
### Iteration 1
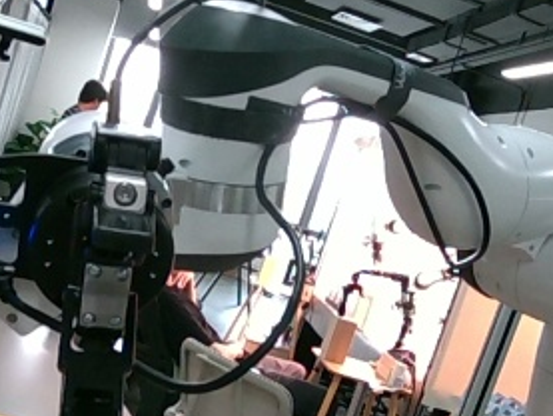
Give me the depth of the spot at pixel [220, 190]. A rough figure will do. 52 cm
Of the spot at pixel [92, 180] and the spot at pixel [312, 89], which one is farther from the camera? The spot at pixel [312, 89]

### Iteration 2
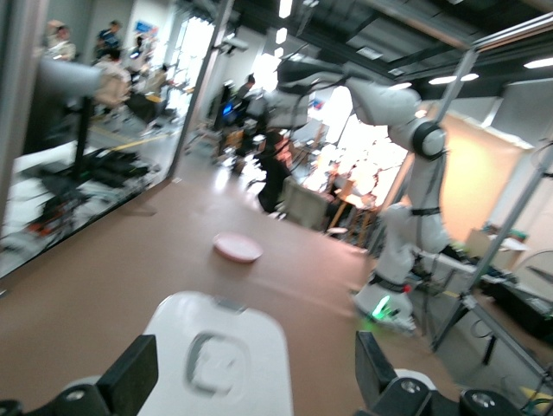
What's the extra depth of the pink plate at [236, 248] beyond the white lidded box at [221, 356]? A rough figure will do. 72 cm
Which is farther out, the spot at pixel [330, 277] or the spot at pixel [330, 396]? The spot at pixel [330, 277]
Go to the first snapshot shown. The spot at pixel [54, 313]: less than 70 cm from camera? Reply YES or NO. YES
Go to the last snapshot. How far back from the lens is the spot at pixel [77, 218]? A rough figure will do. 104 cm
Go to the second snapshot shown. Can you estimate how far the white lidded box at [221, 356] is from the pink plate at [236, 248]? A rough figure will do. 73 cm
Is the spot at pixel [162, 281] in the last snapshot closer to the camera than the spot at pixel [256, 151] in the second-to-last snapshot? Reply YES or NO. NO
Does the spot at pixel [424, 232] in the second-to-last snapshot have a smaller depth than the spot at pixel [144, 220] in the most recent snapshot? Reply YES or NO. YES
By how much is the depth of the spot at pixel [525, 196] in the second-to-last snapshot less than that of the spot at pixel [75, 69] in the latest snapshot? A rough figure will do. 44 cm
